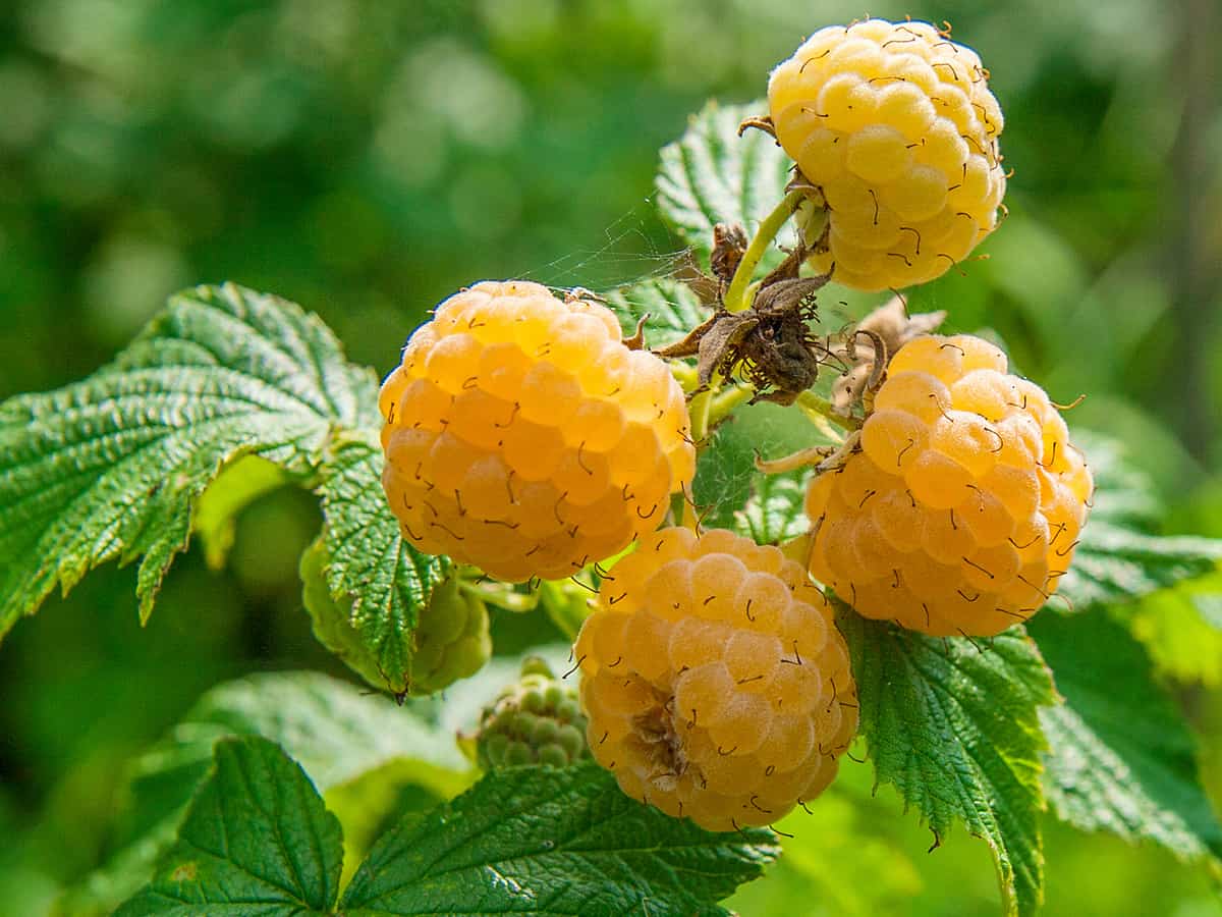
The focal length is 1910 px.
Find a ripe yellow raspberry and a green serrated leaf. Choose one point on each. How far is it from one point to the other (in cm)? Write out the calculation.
Ripe yellow raspberry: at (531, 433), depth ≈ 11.6 cm
Green serrated leaf: at (375, 560), depth ≈ 13.2 cm
Offset in the image plane ≈ 1.4 cm
Depth offset = 13.2 - 11.6 = 1.6 cm
Total distance = sqrt(offset in the image plane^2 + depth offset^2) = sqrt(1.4^2 + 1.6^2) = 2.1 cm
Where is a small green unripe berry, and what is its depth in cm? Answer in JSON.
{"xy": [533, 722], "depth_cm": 14.9}
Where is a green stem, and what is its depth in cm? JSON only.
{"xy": [759, 251], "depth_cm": 12.8}
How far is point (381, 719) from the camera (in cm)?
19.4
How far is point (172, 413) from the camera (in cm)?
14.7
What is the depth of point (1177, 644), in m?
0.181
